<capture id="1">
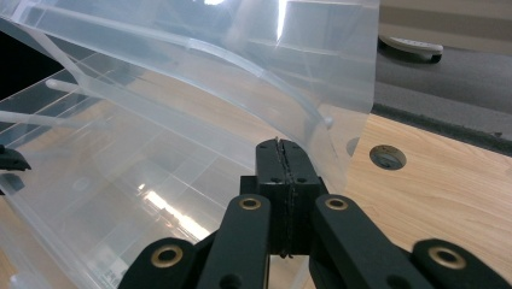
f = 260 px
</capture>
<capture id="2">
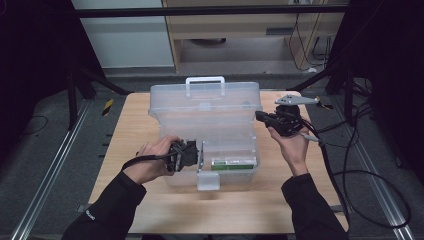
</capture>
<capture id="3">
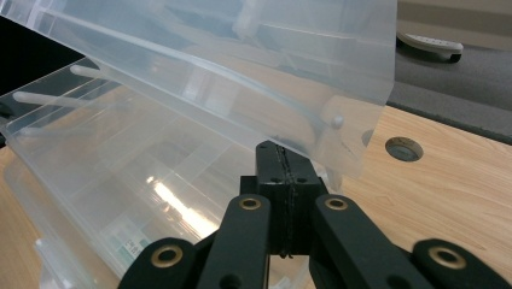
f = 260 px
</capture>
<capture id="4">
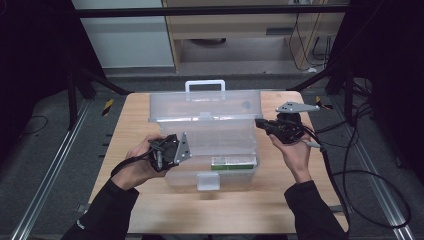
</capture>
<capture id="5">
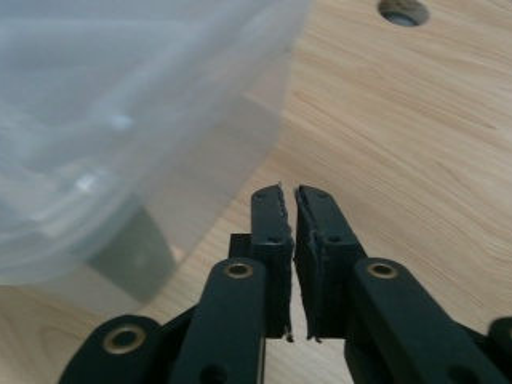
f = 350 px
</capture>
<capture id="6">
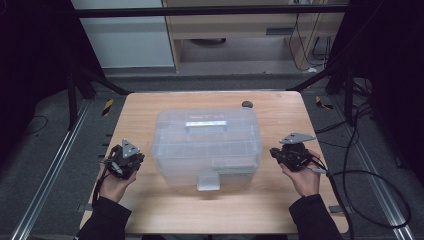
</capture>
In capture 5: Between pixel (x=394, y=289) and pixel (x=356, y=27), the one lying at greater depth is pixel (x=356, y=27).
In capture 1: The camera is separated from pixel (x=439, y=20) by 1.080 m.
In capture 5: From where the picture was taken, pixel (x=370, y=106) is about 0.264 m away.
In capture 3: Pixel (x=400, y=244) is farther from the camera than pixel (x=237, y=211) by 0.212 m.
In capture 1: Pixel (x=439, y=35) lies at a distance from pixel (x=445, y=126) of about 0.411 m.
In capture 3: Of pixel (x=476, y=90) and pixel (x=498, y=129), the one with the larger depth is pixel (x=476, y=90).
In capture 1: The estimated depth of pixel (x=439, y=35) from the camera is 1.108 m.
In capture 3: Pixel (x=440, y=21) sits 1.095 m from the camera.
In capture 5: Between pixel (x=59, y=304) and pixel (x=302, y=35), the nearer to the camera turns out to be pixel (x=59, y=304).
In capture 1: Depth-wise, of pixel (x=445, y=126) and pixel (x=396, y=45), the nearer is pixel (x=445, y=126).
